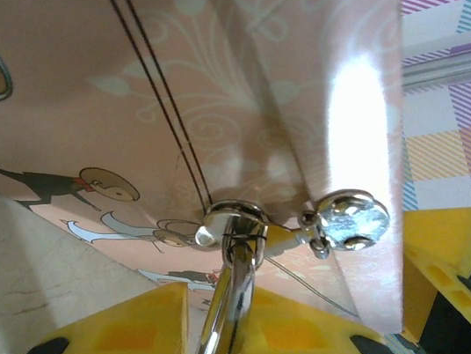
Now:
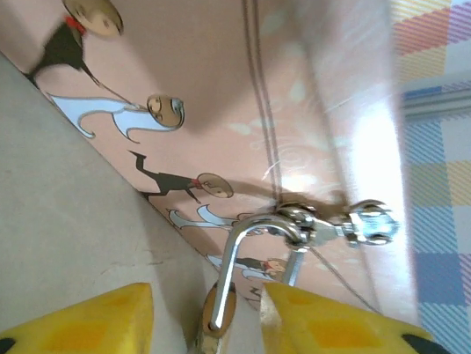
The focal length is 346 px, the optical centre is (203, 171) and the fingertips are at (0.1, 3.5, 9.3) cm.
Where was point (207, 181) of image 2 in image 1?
[97, 180]
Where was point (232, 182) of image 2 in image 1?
[132, 179]
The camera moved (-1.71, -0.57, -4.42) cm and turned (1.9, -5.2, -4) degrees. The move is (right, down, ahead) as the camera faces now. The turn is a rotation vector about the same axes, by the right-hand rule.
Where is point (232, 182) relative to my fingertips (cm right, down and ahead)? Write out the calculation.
Match in image 1: (132, 179)
Lens distortion: small
With the camera's turn undone = (132, 179) rotated by (-1.9, 5.2, 4) degrees = (163, 186)
Disparity in x = 163 − 232 = -69 px
Pixels from centre = 163 − 203 = -40 px
Depth = (focal length × move right − pixels from centre × move ahead) / disparity = (346 × (-1.71) − (-40) × (-4.42)) / (-69) = (-591.66 − 176.8) / (-69) = -768.46 / (-69) = 11.1 cm
Right of the camera = (x − centre x) × depth / focal length = (232 − 203) × 11.1 / 346 = 0.9 cm
Down from the camera = (y − centre y) × depth / focal length = (182 − 171) × 11.1 / 346 = 0.4 cm
Offset = (right, down, depth) − fingertips = (0.9, 0.4, 11.1) − (0.1, 3.5, 9.3) = (0.8, -3.1, 1.8) cm
Between the fingers? no
